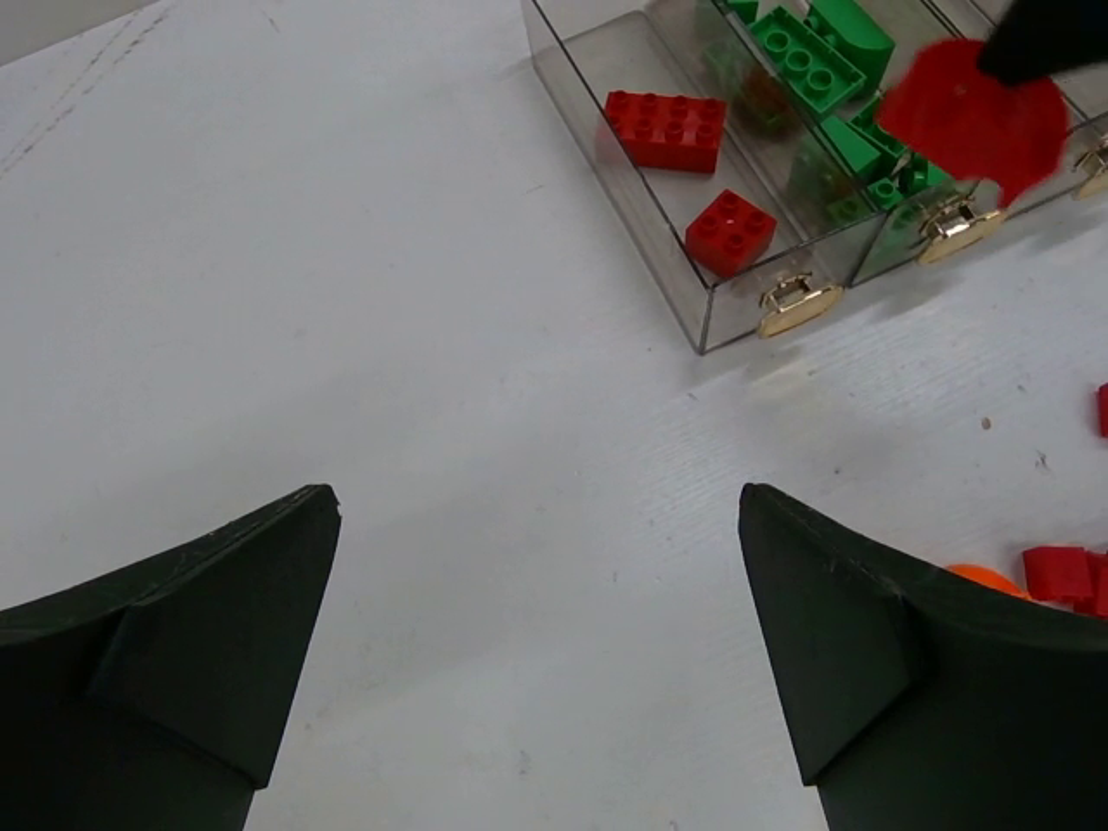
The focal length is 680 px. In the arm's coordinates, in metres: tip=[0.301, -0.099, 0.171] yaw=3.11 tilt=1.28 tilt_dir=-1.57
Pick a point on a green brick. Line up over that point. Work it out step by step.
Green brick: pixel (821, 77)
Spot straight below the gripper: (592, 598)
Offset right in the image ~ 0.127 m
Offset up in the image ~ 0.254 m
Image right, in the arm's axes = (cos(yaw), sin(yaw)) = (cos(3.11), sin(3.11)) = (-1.000, 0.032)
Image up, in the arm's axes = (-sin(yaw), cos(yaw)) = (-0.032, -1.000)
Move = offset right * image right + offset up * image up = 0.127 * (-1.000, 0.032) + 0.254 * (-0.032, -1.000) = (-0.135, -0.250) m
Target = tip + move = (0.301, -0.099) + (-0.135, -0.250) = (0.166, -0.349) m
Length of the move = sqrt((-0.135)**2 + (-0.250)**2) = 0.284 m
Lined up before the move (within 0.02 m)? 0.284 >= 0.02, so no
